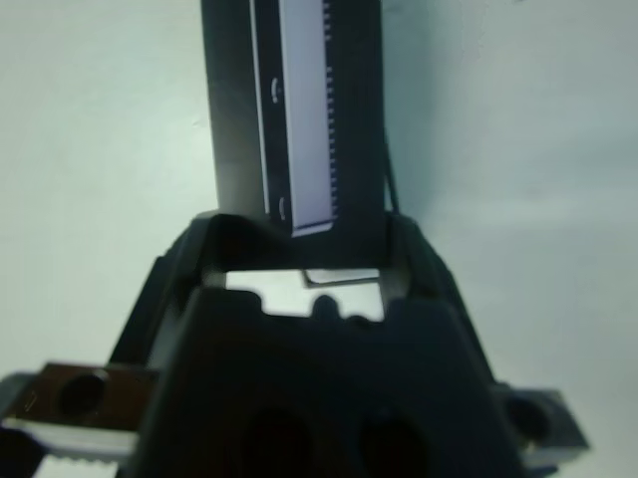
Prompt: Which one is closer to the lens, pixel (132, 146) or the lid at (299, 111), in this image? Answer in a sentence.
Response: Between pixel (132, 146) and the lid at (299, 111), the one more in the foreground is the lid at (299, 111).

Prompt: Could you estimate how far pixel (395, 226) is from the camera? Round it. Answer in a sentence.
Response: The camera is separated from pixel (395, 226) by 10 centimeters.

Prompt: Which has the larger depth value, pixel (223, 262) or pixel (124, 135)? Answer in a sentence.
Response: Between pixel (223, 262) and pixel (124, 135), the one lying at greater depth is pixel (124, 135).

